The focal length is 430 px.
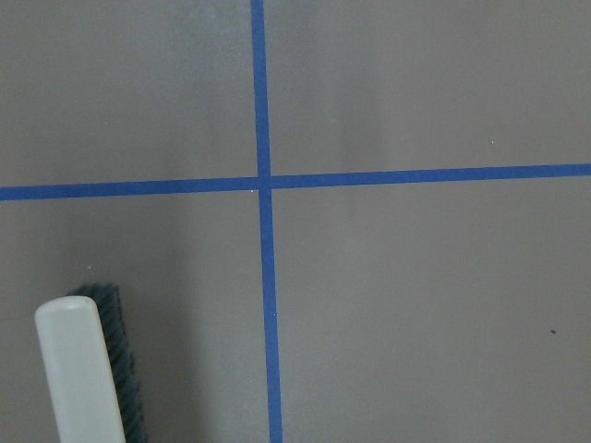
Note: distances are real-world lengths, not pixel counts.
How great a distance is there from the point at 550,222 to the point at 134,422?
36.1cm

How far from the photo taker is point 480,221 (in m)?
0.342

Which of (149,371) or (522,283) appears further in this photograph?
(522,283)

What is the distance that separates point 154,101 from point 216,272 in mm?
137

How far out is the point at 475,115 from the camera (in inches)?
13.36

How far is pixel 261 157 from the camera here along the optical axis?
326 mm

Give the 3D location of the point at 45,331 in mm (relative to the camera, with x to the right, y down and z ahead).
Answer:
(-155, 69, 264)

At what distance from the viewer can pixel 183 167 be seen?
0.321 m

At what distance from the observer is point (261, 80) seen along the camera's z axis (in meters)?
0.325

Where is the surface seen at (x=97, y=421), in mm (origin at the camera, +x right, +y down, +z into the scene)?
(-126, 127, 269)

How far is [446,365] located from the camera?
0.341m

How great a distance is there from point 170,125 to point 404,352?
0.252 meters

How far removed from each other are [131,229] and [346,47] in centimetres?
21.5

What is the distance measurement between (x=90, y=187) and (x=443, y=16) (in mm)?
301

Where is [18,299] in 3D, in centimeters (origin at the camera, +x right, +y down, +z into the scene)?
(-20.5, 5.8, 31.3)

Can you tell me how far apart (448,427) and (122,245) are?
292mm

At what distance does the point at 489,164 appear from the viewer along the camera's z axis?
341 mm

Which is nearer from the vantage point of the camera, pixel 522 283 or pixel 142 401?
pixel 142 401

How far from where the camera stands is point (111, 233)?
0.318 meters

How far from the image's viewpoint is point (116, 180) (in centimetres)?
31.7
